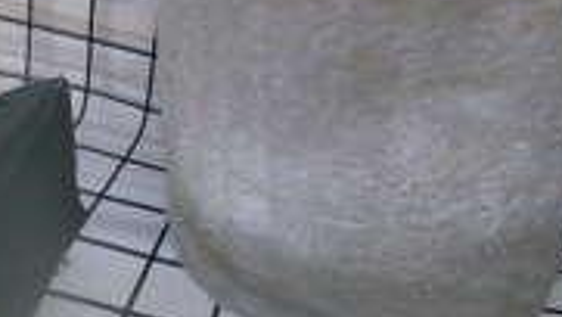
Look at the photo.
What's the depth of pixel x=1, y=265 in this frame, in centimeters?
7.3 cm

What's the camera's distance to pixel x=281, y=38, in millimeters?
71 mm

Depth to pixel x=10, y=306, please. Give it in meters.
0.076 m

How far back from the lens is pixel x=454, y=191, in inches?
3.0 in

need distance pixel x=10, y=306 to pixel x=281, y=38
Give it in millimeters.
42 mm

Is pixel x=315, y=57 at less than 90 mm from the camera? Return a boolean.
True

